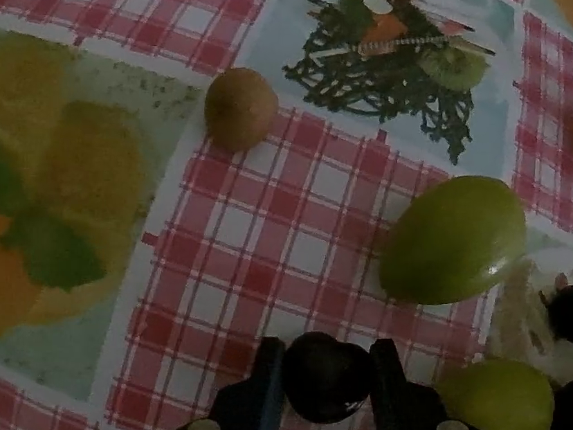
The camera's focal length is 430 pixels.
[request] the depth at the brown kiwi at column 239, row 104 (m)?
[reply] 0.123 meters.
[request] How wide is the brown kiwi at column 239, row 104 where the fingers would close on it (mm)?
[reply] 23 millimeters.
